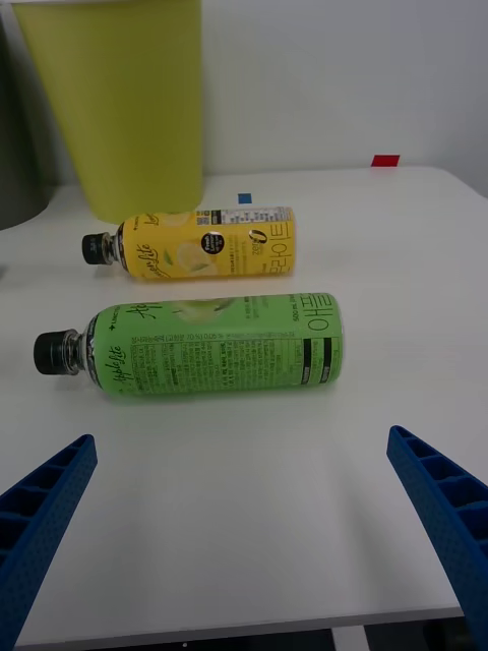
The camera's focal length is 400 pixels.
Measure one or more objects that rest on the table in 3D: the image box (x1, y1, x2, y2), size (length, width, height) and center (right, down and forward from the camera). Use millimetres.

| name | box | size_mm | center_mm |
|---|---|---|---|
| green bottle | [34, 293, 343, 395] | [199, 39, 64] | [-38, 22, 270] |

